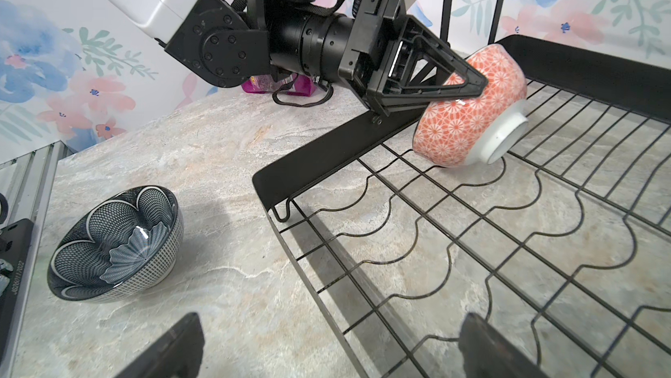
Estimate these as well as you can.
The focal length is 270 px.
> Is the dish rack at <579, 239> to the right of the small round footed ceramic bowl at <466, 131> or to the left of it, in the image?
right
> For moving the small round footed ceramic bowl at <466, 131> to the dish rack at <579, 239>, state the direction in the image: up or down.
down
